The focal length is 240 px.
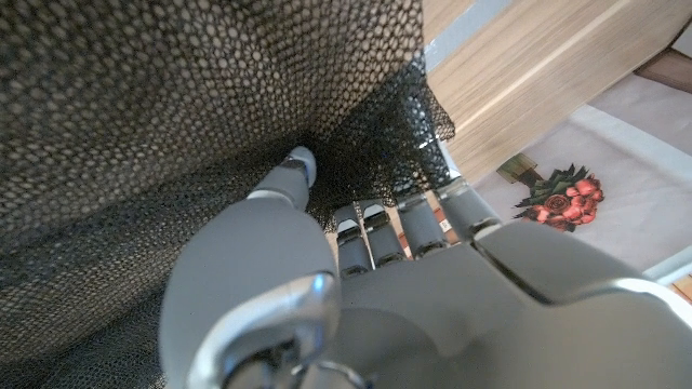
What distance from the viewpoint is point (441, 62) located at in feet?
0.49

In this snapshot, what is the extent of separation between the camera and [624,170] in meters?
0.28

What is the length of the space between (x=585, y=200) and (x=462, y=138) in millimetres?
189

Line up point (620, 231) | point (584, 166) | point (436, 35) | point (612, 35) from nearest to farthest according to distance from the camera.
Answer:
point (436, 35) < point (612, 35) < point (620, 231) < point (584, 166)

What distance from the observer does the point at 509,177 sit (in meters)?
0.34

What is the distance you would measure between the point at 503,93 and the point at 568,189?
18.3 cm

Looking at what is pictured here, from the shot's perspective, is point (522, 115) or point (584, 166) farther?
point (584, 166)

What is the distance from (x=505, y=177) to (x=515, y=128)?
0.08 metres

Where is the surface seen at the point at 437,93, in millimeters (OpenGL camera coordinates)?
(69, 70, -172)

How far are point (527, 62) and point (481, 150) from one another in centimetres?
10.4

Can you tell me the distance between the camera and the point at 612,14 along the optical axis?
0.651 ft

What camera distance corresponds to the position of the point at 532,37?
0.570 feet

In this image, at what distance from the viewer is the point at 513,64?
0.19 meters

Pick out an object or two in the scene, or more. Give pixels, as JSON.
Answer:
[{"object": "bunched mesh", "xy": [163, 120]}]

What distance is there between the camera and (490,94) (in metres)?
0.20

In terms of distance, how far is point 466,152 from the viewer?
0.27m

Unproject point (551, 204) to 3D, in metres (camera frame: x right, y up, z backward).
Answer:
(0.268, -0.005, -0.305)

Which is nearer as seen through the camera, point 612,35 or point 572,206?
point 612,35
